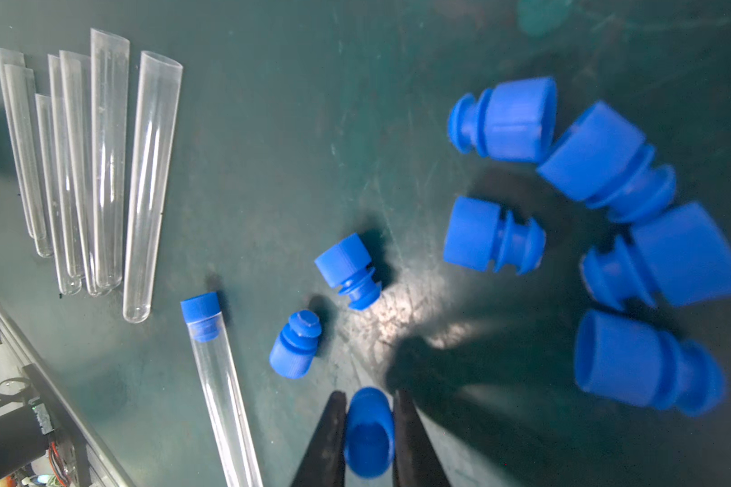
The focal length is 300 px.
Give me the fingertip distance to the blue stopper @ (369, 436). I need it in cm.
1.5 centimetres
